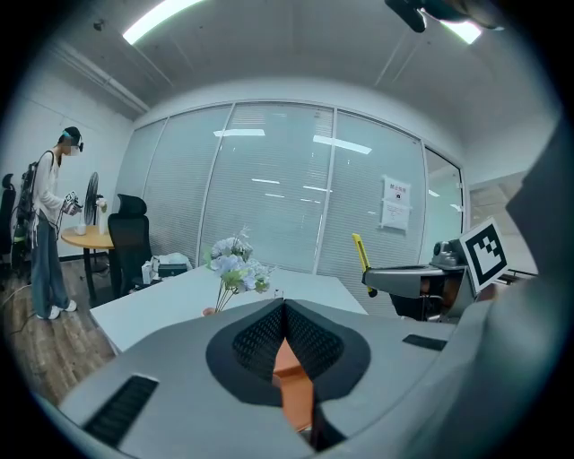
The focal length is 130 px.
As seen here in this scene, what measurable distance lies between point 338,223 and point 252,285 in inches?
40.56

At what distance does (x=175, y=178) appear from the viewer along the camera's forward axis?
1237mm

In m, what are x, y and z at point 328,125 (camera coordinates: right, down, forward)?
(0.419, -1.042, 1.130)

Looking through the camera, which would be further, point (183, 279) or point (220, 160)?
point (220, 160)

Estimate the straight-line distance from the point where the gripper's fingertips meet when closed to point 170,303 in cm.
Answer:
58.1

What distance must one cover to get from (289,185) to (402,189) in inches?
45.05

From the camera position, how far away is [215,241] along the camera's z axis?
1185 mm

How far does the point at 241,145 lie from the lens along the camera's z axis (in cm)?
118.0

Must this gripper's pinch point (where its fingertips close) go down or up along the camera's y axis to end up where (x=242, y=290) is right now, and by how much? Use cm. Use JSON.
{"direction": "down", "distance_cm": 6.7}

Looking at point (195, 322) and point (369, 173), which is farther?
point (369, 173)

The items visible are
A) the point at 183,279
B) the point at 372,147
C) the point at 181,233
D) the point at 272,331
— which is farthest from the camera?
the point at 181,233

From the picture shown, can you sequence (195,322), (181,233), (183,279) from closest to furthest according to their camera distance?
1. (195,322)
2. (183,279)
3. (181,233)

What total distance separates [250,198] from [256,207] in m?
0.097

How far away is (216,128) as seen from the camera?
3.954 ft

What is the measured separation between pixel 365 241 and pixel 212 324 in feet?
4.255

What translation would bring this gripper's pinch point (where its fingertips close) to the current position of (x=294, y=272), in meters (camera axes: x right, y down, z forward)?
(0.056, 0.309, 0.988)

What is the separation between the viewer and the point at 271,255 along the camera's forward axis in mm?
1151

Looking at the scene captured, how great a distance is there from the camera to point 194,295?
1.608 feet

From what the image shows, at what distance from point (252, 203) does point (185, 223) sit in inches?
30.56

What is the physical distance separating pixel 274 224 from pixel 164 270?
3.338ft

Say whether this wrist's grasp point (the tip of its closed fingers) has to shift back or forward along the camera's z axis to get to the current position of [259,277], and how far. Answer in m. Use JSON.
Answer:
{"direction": "forward", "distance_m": 0.169}

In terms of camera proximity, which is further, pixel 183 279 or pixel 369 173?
pixel 369 173

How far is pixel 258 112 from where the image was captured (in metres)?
1.179

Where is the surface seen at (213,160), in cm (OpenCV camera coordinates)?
(-75.1, -70.1, 119.2)

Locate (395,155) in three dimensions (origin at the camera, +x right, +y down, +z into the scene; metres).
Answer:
(1.139, -0.774, 1.098)

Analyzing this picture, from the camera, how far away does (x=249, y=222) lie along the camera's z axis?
1165 mm

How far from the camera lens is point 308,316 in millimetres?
71
